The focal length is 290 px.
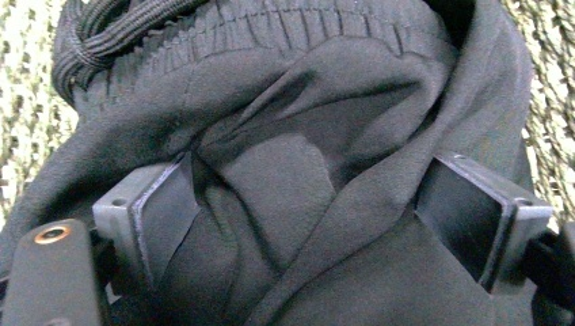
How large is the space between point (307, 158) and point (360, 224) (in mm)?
24

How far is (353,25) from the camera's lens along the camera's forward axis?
0.271 feet

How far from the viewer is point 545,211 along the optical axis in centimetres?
6.5

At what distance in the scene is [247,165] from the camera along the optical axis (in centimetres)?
8.7

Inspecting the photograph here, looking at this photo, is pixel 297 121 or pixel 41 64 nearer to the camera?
pixel 297 121

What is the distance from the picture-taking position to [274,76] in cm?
8.0

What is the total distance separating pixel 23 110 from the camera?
14.1cm

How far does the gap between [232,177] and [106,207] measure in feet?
0.110

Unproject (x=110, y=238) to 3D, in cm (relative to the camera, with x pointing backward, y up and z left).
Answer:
(-6.6, -1.7, 4.0)

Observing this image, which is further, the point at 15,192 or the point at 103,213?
the point at 15,192

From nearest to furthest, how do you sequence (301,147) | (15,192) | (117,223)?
1. (117,223)
2. (301,147)
3. (15,192)

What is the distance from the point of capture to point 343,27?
0.270 feet

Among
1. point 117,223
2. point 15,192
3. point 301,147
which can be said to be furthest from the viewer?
point 15,192

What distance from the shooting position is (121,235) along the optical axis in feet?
0.214

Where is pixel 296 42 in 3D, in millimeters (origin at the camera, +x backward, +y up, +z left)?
(-82, 33, -3)

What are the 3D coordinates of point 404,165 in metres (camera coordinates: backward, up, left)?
(-0.083, -0.001, -0.034)

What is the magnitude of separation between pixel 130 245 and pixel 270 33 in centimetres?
6.5

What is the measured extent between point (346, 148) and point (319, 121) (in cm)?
1.1

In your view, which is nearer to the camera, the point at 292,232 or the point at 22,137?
the point at 292,232

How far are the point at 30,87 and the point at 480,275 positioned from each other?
0.204 meters

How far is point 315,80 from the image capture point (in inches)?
3.17

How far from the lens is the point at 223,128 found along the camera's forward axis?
8.5cm
